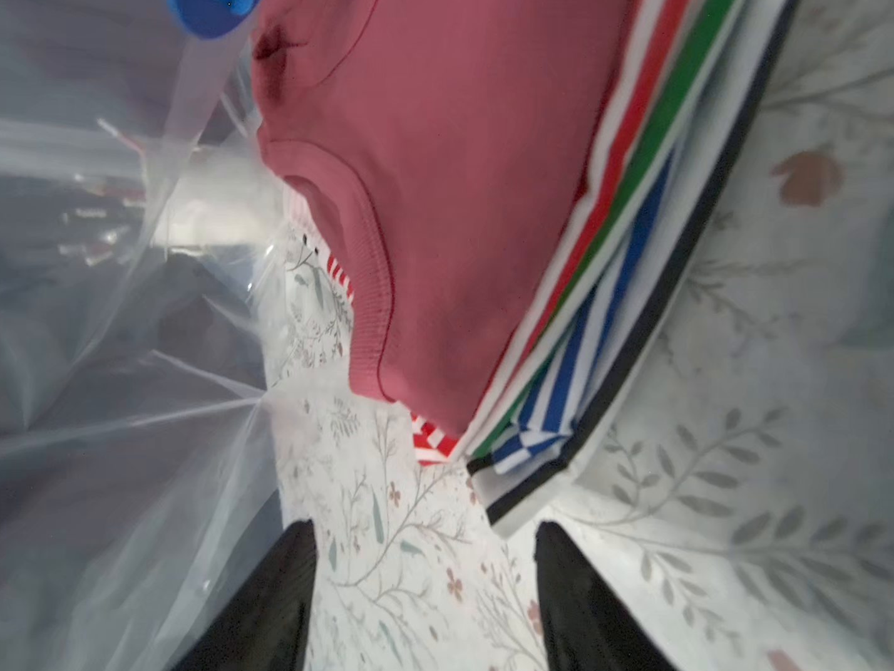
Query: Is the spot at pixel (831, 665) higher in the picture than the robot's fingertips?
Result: No.
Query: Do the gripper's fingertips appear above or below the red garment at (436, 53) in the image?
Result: In the image, the gripper's fingertips are below the red garment at (436, 53).
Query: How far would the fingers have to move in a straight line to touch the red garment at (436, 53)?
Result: About 136 mm from the red garment at (436, 53).
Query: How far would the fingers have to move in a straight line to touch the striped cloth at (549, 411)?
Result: About 51 mm from the striped cloth at (549, 411).
